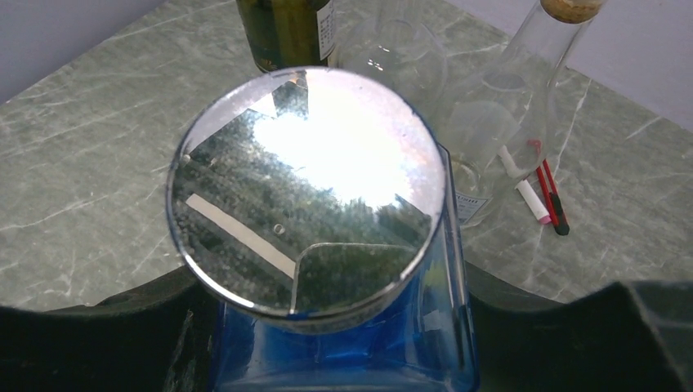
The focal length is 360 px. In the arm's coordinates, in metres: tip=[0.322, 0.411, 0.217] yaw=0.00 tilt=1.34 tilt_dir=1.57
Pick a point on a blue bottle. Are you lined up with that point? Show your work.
Blue bottle: pixel (311, 198)
Spot straight below the gripper: (339, 238)
Gap right in the image ≈ -0.004 m
Gap up in the image ≈ -0.020 m, after correcting for the viewing angle (in raw pixels, the point is above the landing spot)
Image right, in the arm's axes = (cos(yaw), sin(yaw)) = (cos(0.00), sin(0.00)) = (1.000, 0.000)
Image up, in the arm's axes = (-sin(yaw), cos(yaw)) = (0.000, 1.000)
Move = gap right * image right + gap up * image up = -0.004 * (1.000, 0.000) + (-0.020) * (0.000, 1.000) = (-0.004, -0.020) m
Goal = tip + move = (0.322, 0.411) + (-0.004, -0.020) = (0.318, 0.391) m
Length of the move = sqrt((-0.004)^2 + (-0.020)^2) = 0.02040 m
Lined up (within 0.02 m)? 0.02040 >= 0.02, so no
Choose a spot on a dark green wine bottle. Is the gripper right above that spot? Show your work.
Dark green wine bottle: pixel (289, 26)
Spot straight below the gripper: (339, 238)
Gap right in the image ≈ -0.040 m
Gap up in the image ≈ 0.171 m
Image right, in the arm's axes = (cos(yaw), sin(yaw)) = (cos(0.00), sin(0.00)) = (1.000, 0.000)
Image up, in the arm's axes = (-sin(yaw), cos(yaw)) = (0.000, 1.000)
Move = gap right * image right + gap up * image up = -0.040 * (1.000, 0.000) + 0.171 * (0.000, 1.000) = (-0.040, 0.171) m
Goal = tip + move = (0.322, 0.411) + (-0.040, 0.171) = (0.282, 0.582) m
Length of the move = sqrt((-0.040)^2 + 0.171^2) = 0.176 m
Lined up (within 0.02 m)? 0.176 >= 0.02, so no
